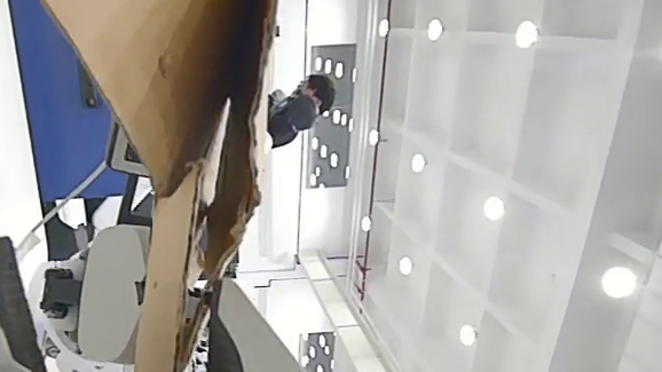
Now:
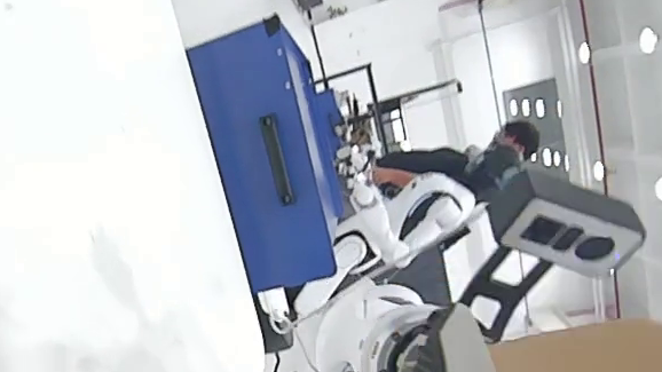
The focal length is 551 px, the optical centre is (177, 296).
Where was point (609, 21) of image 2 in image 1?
[409, 2]
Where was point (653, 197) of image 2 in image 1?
[409, 168]
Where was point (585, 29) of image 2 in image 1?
[389, 5]
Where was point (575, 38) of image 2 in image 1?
[379, 11]
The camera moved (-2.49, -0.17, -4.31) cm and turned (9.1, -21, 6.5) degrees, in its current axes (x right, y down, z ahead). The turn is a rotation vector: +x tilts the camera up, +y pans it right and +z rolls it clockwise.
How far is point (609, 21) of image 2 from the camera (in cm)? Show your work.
Match in image 1: (409, 2)
Lens distortion: too large to triangulate
Depth by eye ~ 632.7 cm
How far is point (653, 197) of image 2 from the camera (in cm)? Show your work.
Match in image 1: (409, 168)
Lens distortion: too large to triangulate
Depth by eye ~ 626.4 cm
